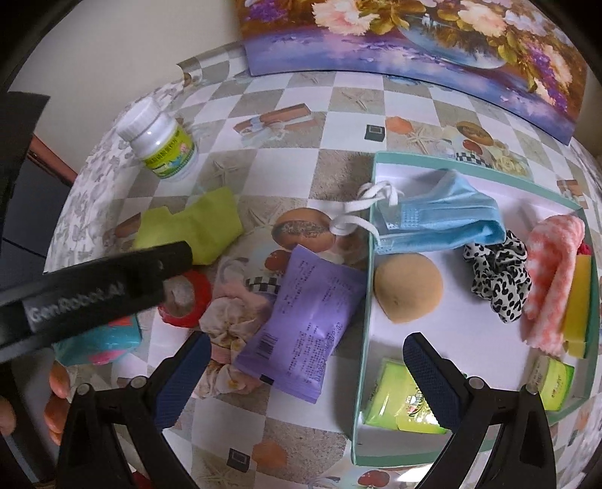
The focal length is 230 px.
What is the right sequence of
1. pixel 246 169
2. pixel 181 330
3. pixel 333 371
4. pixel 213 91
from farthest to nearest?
pixel 213 91, pixel 246 169, pixel 181 330, pixel 333 371

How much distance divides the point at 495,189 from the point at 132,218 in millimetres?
417

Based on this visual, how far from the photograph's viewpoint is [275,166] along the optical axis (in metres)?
0.213

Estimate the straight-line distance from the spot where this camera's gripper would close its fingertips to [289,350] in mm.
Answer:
26

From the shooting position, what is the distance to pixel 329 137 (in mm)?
213

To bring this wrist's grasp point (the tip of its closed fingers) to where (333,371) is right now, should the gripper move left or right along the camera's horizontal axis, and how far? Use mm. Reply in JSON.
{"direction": "right", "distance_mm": 20}

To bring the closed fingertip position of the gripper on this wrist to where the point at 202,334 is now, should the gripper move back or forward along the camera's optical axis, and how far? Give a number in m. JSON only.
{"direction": "back", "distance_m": 0.036}

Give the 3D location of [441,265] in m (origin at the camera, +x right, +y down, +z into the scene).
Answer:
(0.106, 0.001, 0.158)

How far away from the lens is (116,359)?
0.177m

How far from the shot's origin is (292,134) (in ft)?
0.729

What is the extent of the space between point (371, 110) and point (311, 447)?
1.107ft

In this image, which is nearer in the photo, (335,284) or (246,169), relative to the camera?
(335,284)

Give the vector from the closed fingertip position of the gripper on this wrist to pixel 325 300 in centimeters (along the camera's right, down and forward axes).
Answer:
(1.3, -1.3, 2.5)

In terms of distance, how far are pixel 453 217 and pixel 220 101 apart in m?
0.347

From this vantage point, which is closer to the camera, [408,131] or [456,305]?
[456,305]

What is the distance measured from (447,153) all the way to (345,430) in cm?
27.2

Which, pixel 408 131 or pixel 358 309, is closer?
pixel 358 309

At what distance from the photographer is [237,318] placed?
0.161 meters

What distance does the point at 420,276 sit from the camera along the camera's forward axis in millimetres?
144

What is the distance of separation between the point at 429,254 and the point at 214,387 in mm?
192

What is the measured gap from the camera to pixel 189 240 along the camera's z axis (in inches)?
7.66

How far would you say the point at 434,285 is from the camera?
0.142 metres

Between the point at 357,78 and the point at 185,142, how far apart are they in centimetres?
24.3

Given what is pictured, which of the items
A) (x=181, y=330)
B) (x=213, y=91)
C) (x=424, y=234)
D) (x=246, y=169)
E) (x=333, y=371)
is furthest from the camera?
(x=213, y=91)

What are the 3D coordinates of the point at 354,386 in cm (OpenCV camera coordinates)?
(3.7, 8.9, 15.0)

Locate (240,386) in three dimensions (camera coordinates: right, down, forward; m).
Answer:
(-0.046, 0.088, 0.145)

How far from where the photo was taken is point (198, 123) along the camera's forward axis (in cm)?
26.3
